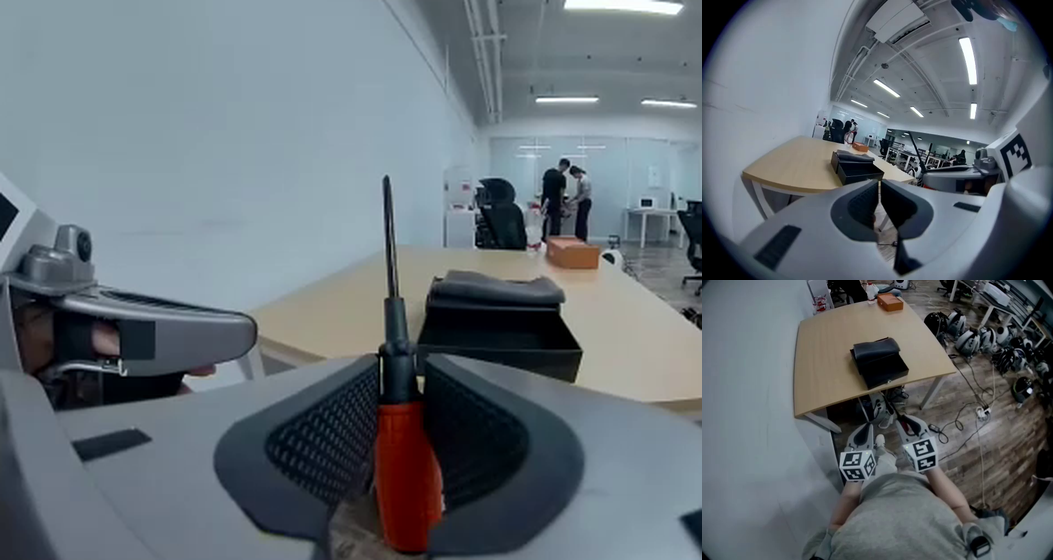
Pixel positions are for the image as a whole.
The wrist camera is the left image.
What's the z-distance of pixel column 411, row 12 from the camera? 1.269 meters
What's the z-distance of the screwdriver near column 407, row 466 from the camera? 0.108 meters
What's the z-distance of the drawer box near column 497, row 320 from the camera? 0.449 meters
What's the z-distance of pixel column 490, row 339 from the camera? 0.454 meters
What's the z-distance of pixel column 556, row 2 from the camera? 1.481 meters
